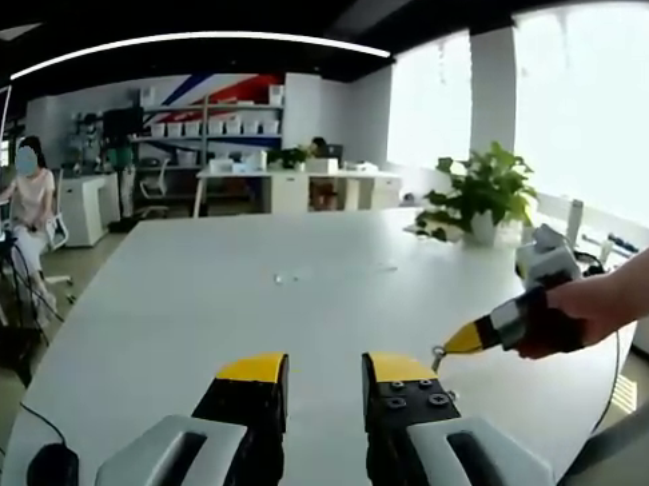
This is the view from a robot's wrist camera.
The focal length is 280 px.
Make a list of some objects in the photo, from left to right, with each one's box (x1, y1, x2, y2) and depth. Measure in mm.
white desk: [60, 174, 120, 247]; 2540 mm
white office chair: [139, 158, 170, 218]; 4069 mm
white desk: [192, 168, 402, 218]; 3200 mm
white storage box: [208, 119, 224, 135]; 5056 mm
white cabinet: [266, 172, 308, 214]; 3148 mm
green potted plant: [267, 146, 310, 170]; 3565 mm
white storage box: [306, 159, 339, 174]; 3349 mm
white cabinet: [359, 178, 402, 210]; 3419 mm
green potted plant: [415, 142, 535, 246]; 812 mm

